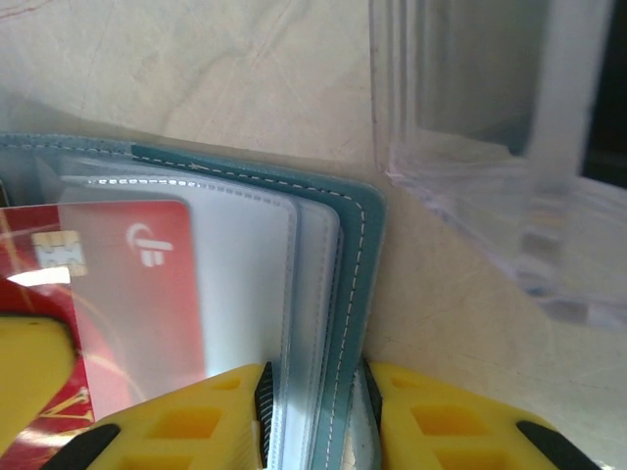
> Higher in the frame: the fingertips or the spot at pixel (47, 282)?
the spot at pixel (47, 282)
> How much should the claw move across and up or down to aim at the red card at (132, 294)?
0.043 m left / 0.020 m up
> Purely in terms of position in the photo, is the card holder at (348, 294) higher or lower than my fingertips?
higher
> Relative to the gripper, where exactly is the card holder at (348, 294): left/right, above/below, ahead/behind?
0.007 m right / 0.027 m up / 0.002 m back
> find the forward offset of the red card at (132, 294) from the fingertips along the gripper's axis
0.007 m
